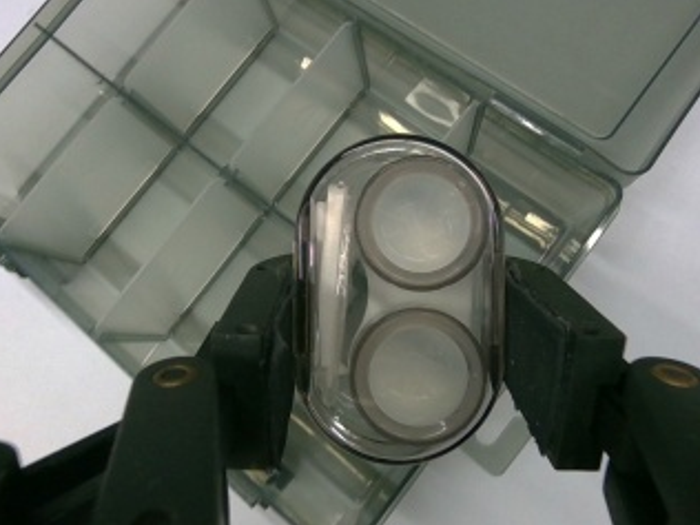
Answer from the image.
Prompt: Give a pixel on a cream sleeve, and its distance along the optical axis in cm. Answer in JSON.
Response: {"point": null, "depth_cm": null}

